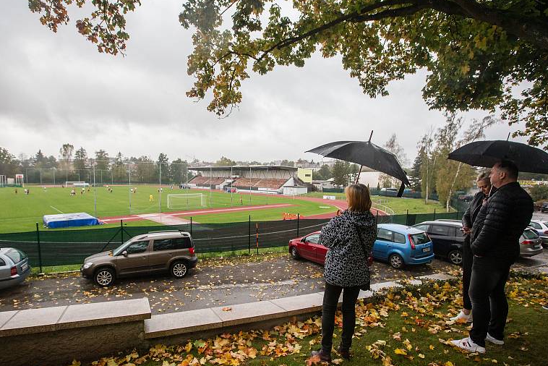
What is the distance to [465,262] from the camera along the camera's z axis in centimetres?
431

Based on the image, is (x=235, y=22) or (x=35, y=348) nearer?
(x=35, y=348)

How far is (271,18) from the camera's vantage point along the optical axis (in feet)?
19.3

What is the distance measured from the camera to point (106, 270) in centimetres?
947

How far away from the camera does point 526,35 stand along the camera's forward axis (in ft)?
11.6

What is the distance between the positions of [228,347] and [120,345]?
4.33ft

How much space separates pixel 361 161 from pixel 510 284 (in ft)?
18.9

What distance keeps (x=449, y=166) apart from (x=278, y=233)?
109 ft

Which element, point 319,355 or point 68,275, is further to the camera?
point 68,275

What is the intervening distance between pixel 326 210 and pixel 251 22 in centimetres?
3446

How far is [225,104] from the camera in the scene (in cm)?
638

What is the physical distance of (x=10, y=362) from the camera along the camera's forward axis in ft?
10.2

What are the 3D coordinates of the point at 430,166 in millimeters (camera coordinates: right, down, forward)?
(27889, -2867, 50320)

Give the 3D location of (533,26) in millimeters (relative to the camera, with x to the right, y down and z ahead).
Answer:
(3198, -1929, 3477)

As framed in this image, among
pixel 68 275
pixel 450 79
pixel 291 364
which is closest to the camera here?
pixel 291 364

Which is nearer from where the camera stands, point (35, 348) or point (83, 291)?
point (35, 348)

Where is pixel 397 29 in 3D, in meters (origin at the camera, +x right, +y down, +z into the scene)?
(2.64, -3.29, 6.07)

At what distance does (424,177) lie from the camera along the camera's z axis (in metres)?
53.1

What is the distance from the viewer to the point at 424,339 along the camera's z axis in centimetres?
373

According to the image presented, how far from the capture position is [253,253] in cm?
1441

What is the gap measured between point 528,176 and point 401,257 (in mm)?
81864

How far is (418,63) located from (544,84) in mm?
3976

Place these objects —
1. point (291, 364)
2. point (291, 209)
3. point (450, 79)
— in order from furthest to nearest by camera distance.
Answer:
point (291, 209), point (450, 79), point (291, 364)
